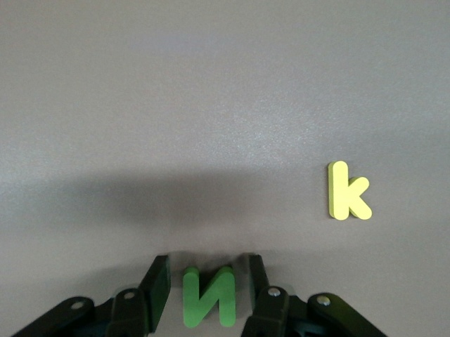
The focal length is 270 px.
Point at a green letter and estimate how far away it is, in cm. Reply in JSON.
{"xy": [219, 291], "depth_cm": 14.5}
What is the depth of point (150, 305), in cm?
12.0
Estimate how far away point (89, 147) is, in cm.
15.6
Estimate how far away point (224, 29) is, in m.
0.16
